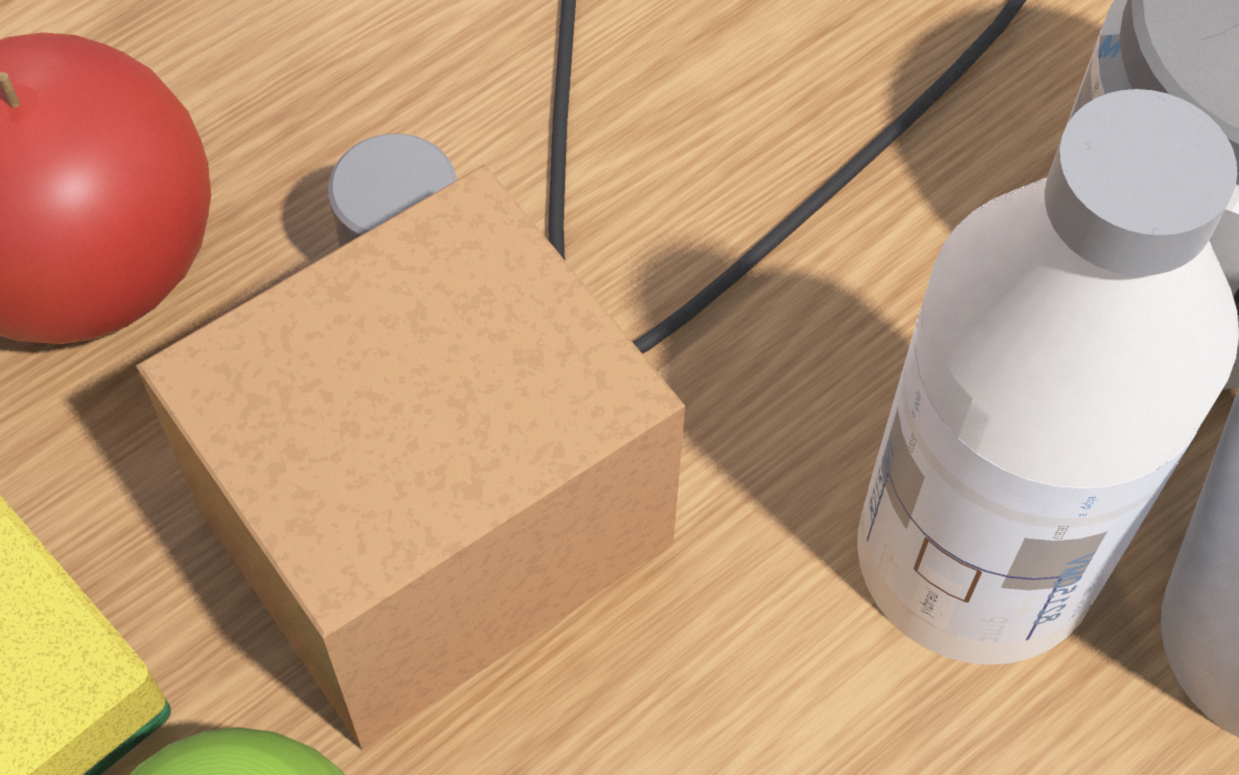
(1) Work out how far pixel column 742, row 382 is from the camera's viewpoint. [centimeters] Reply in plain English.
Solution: That's 49.5 cm.
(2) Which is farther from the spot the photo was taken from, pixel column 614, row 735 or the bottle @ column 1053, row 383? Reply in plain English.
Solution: That's pixel column 614, row 735.
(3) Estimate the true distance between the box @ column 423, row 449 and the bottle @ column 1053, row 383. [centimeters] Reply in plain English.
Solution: That's roughly 13.1 cm.
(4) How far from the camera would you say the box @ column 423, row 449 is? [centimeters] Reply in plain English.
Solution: Its depth is about 40.3 cm.
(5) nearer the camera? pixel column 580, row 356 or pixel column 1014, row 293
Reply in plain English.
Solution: Pixel column 1014, row 293.
